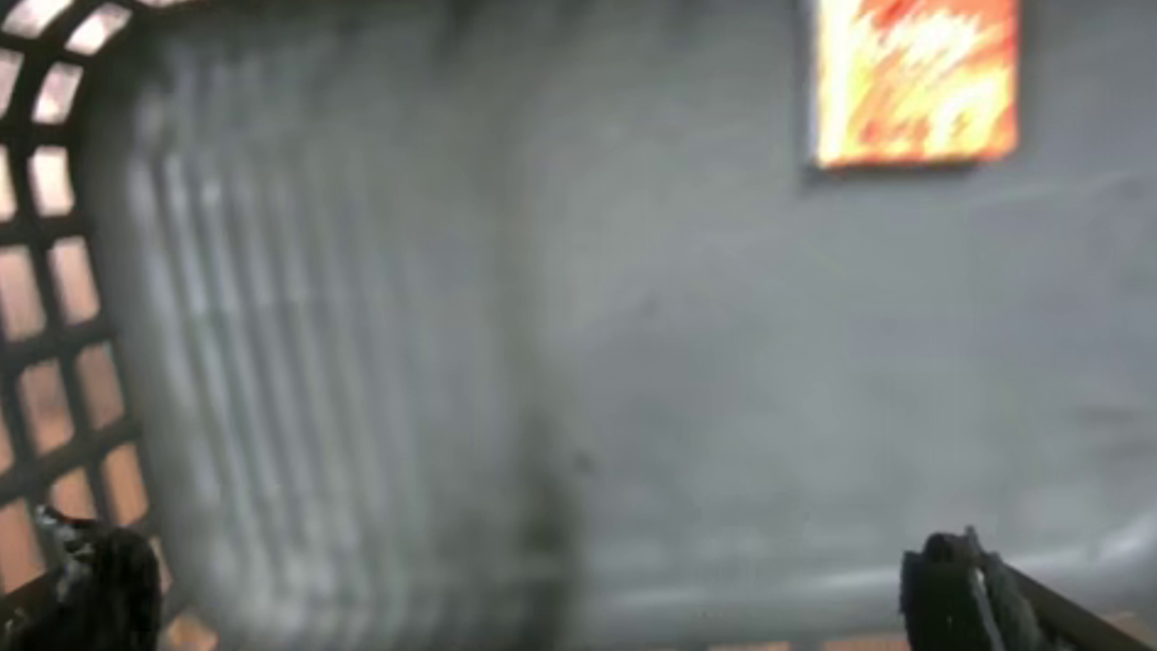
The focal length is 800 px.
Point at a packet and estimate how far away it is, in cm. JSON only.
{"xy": [916, 11], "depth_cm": 21.0}
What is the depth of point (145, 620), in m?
0.09
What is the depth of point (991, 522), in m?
0.26
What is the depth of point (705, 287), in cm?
25.8
